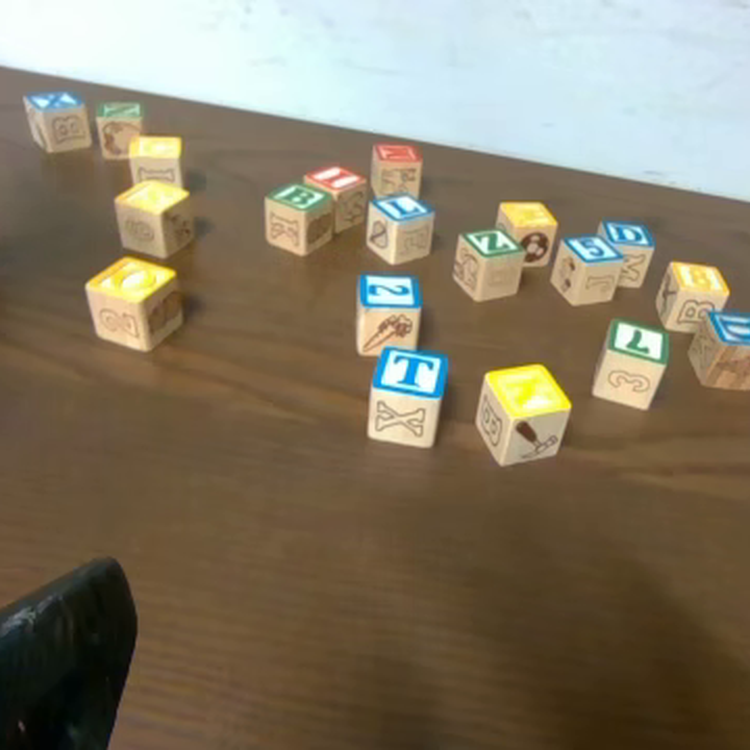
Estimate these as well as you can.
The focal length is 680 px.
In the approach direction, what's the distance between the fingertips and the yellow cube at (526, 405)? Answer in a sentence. Moving straight along its axis, the tool tip reaches the level of the yellow cube at (526, 405) after 181 millimeters.
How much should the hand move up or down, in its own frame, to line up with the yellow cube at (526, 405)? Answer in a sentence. The TCP, moving up or down in gripper coordinates to center on the yellow cube at (526, 405), needs to go 60 millimeters down.
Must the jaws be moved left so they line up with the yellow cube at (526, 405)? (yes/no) no
